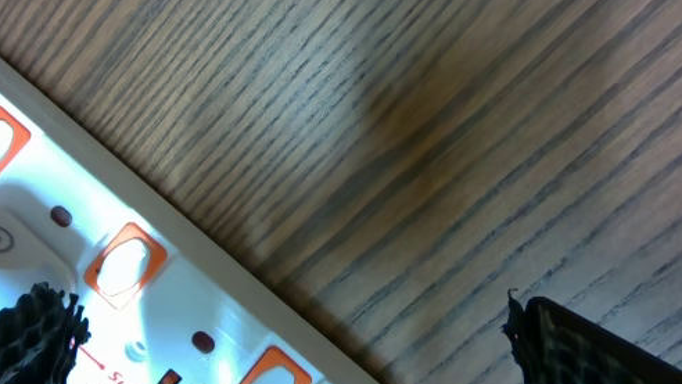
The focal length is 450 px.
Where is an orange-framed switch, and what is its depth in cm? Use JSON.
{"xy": [130, 233], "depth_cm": 13.0}
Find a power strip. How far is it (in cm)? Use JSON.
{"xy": [201, 343], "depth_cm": 12.6}
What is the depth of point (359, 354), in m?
0.14
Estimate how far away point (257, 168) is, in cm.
14.1
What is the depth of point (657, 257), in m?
0.12
